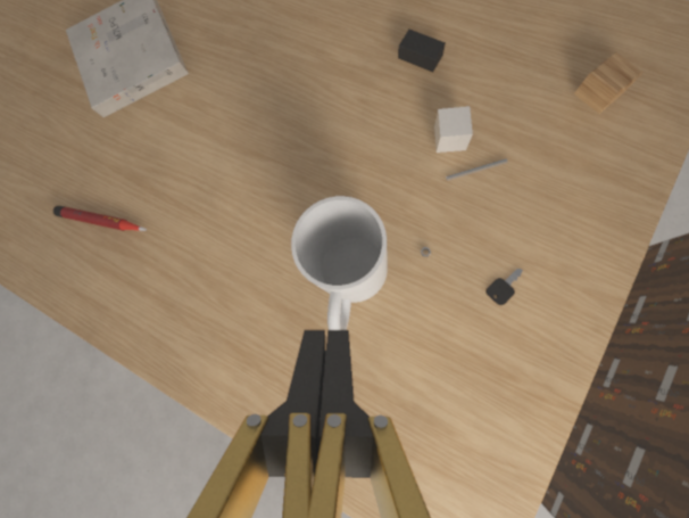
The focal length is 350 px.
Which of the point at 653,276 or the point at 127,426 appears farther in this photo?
the point at 127,426

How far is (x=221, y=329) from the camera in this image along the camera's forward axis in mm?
380

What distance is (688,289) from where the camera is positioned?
0.677 meters

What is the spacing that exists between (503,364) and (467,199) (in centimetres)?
17.2

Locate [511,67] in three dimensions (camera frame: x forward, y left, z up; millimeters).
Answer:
(400, -190, 218)

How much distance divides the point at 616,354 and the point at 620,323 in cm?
8.5

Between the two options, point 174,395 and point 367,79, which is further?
point 367,79

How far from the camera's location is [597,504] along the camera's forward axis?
634mm

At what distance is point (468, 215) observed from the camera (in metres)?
0.371

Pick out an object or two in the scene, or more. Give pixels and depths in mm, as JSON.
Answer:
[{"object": "box", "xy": [125, 52], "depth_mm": 448}, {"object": "key", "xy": [503, 288], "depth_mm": 349}, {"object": "marker", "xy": [94, 219], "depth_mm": 412}, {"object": "mug", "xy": [341, 253], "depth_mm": 376}, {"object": "block", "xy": [453, 129], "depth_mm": 359}]

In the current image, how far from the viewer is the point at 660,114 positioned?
0.368 metres

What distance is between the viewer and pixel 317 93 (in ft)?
1.393

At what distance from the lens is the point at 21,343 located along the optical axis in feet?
4.190

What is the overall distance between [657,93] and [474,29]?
20.8 cm

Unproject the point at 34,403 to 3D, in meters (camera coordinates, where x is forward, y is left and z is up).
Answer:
(1.223, 1.093, -0.509)

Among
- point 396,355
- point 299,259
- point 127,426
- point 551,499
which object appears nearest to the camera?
point 299,259

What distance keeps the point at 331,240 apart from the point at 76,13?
51.3 centimetres

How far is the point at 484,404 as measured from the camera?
1.091 feet
